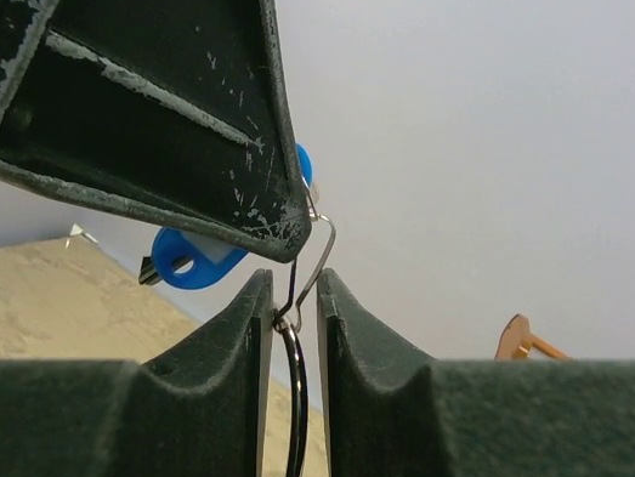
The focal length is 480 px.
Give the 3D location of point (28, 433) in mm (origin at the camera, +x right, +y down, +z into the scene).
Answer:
(-19, 13, 31)

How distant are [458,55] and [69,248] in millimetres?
701

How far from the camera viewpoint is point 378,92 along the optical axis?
2.273 feet

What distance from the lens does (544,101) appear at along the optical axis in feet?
2.042

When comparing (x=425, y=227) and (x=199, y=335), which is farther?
(x=425, y=227)

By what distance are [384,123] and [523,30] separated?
0.700 feet

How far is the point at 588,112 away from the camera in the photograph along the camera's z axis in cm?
60.7

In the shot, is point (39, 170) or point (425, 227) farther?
point (425, 227)

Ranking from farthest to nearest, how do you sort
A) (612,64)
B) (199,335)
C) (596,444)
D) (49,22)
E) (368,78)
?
1. (368,78)
2. (612,64)
3. (199,335)
4. (49,22)
5. (596,444)

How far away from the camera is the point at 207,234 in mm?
107

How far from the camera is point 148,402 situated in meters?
0.041

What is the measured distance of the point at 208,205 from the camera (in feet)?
0.348

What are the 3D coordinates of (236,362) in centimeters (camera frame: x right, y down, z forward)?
(-1.3, 2.0, 7.8)

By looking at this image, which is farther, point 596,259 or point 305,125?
point 305,125

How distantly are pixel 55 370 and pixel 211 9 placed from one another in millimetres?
76

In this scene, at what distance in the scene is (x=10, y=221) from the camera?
0.766 m

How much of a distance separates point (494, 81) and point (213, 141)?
2.059 feet

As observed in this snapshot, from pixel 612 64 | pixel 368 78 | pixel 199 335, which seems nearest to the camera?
pixel 199 335

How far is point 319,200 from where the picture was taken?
74.3 cm

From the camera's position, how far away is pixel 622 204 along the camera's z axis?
0.610 metres

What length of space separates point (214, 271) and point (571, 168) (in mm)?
621

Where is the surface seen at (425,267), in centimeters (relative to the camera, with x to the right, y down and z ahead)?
(15.7, 4.2, 70.3)

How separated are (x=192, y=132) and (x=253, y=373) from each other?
50 mm
